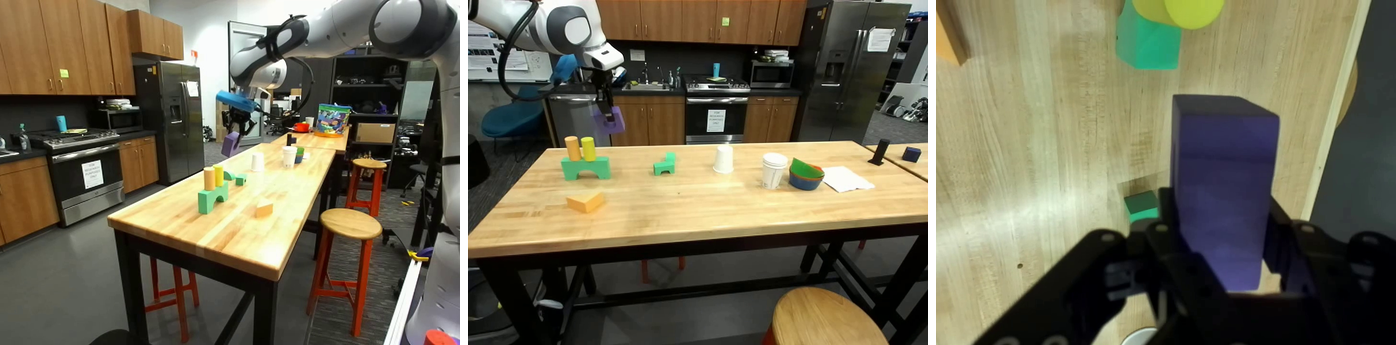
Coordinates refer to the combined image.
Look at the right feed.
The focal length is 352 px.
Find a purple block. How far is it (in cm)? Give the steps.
Pixel: (1226, 158)
Edges: (1174, 191), (1270, 196)
Apparent size = √((1270 − 1174)² + (196 − 191)²) = 96 px
Actual size ≈ 3.9 cm
Depth = focal length × actual size ÷ apparent size = 352 × 3.9 ÷ 96 = 14.3 cm
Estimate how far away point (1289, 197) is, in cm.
51.0
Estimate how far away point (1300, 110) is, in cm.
45.1
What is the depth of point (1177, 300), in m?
0.087
